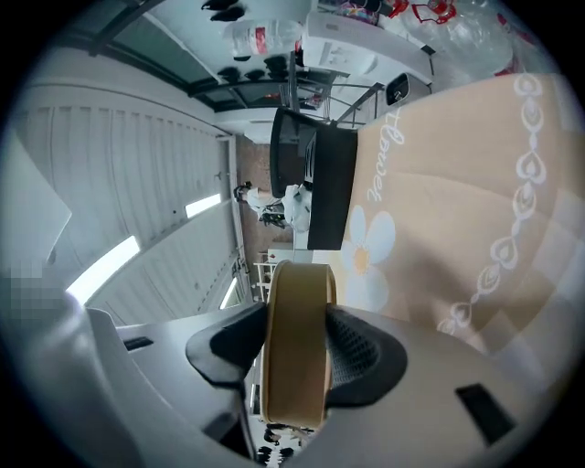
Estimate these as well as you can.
From the camera's viewpoint, the farther of the spot at pixel (345, 193) and the spot at pixel (169, 210) is the spot at pixel (169, 210).
The picture puts the spot at pixel (269, 126) at a depth of 2.97 m.
By my estimate, the spot at pixel (228, 143) is 4.06 m from the camera.
